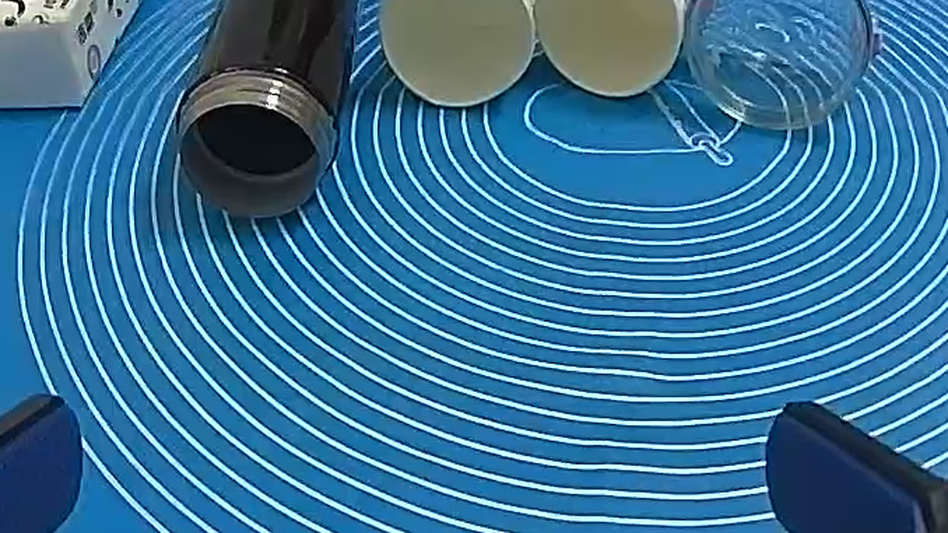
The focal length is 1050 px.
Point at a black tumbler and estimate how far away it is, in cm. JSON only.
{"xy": [259, 114], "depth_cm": 39.6}
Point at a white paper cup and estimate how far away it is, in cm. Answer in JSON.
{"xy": [462, 13], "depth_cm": 45.4}
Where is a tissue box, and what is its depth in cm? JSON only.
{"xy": [25, 45], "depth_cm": 47.6}
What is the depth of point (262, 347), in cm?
36.6
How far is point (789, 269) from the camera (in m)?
0.380
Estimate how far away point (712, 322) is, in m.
0.361
